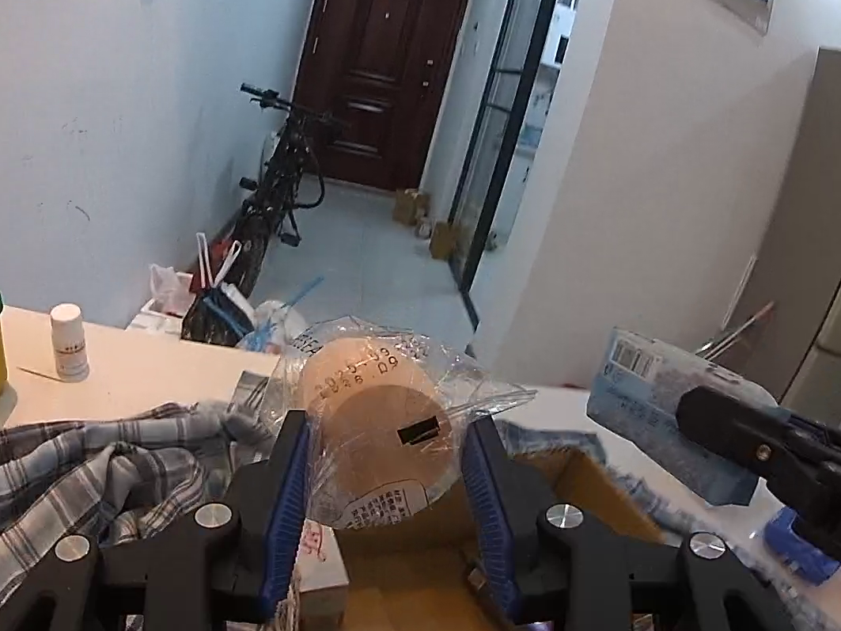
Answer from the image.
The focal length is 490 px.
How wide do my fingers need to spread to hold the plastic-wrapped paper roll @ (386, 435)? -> Approx. 3.3 cm.
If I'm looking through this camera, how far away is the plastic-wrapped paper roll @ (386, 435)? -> Approx. 11.9 cm.
